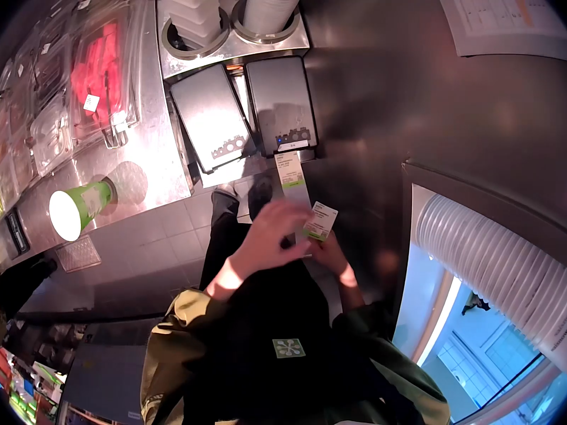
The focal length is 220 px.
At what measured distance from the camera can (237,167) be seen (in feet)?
1.86

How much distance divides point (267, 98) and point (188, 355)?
425 mm

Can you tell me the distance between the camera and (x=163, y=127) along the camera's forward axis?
348 mm

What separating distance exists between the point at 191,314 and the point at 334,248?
0.27 m

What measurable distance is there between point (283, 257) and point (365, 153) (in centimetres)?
32.0

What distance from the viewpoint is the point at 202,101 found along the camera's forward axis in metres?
0.33

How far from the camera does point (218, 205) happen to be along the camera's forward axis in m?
0.96

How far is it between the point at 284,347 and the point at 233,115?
0.36 meters

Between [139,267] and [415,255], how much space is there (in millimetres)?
1546

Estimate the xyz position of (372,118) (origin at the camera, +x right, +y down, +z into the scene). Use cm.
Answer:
(20.0, -21.2, 43.0)

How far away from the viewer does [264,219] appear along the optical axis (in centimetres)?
33.1

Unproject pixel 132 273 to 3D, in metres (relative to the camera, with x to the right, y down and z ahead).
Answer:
(-1.047, 0.421, 1.212)

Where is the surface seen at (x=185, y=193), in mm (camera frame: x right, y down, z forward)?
(-193, -37, 400)

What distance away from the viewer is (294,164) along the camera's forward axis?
42.5 centimetres

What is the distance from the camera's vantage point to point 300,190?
1.387 ft

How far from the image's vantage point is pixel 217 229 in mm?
782

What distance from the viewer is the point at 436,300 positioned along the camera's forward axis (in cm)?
31.1
